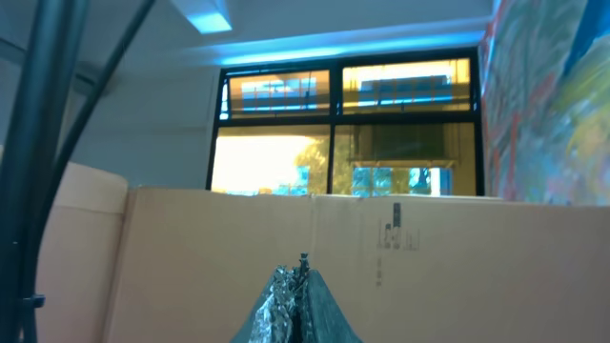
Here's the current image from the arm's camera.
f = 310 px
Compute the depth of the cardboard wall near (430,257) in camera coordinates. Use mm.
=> 806
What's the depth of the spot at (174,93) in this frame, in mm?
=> 3269
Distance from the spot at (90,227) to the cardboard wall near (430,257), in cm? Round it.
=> 108
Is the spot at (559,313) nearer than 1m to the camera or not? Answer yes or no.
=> yes
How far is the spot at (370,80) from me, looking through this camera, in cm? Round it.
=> 291
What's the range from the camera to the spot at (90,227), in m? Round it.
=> 1.04
